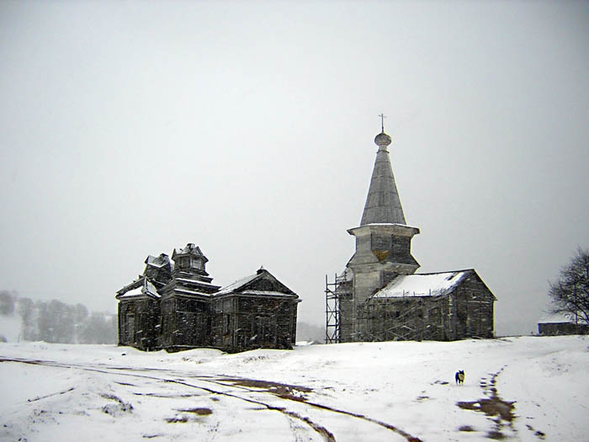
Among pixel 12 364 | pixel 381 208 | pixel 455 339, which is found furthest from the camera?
pixel 381 208

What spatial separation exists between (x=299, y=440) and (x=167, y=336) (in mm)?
32054

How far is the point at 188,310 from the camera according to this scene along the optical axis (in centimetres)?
4022

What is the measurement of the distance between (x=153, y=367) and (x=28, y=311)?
5476 cm

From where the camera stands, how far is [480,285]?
39.6 metres

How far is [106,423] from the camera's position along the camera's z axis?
11023 mm

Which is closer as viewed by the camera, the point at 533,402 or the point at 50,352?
the point at 533,402

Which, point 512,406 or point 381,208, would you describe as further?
point 381,208

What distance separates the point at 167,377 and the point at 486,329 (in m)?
28.1

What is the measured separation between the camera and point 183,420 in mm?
11852

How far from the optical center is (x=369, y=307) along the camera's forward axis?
4178 cm

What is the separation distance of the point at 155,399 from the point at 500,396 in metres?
11.1

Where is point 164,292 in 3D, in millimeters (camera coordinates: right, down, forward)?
(-11528, 6342, 42188)

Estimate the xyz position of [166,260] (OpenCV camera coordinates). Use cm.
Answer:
(-1284, 396, 4759)

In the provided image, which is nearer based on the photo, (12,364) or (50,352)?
(12,364)

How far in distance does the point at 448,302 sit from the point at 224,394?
85.4 ft

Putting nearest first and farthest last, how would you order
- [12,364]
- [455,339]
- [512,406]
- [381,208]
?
[512,406]
[12,364]
[455,339]
[381,208]

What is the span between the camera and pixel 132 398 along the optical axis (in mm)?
14164

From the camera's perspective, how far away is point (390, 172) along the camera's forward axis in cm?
4756

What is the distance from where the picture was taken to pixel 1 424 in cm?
955

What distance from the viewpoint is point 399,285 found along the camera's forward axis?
41219 millimetres

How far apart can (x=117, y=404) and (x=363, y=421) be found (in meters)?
6.32

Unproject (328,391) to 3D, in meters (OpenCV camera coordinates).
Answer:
(1.23, 6.14, 17.17)
